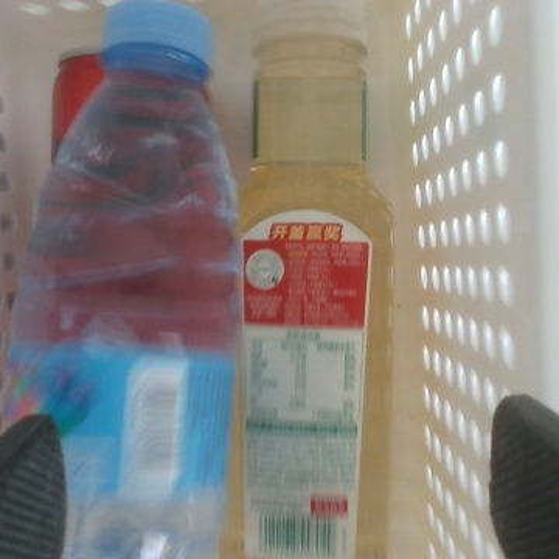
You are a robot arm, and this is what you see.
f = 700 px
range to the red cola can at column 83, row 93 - 22.1cm.
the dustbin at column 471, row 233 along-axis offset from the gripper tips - 10.8cm.
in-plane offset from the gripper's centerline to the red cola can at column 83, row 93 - Left: 6.0cm, up: 4.3cm.
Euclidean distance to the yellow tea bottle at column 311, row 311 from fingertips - 11.1cm.
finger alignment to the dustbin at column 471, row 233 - Right: 6.1cm, up: 0.3cm.
